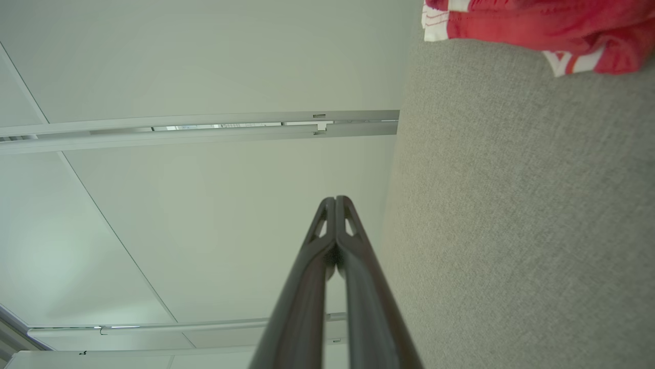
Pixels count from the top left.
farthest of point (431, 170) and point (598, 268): Point (431, 170)
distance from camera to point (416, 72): 31.4 centimetres
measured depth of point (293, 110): 67.1 centimetres
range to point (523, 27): 11.1 centimetres
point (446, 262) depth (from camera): 24.6 centimetres
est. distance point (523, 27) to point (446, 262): 20.3 centimetres
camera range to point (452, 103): 22.8 centimetres
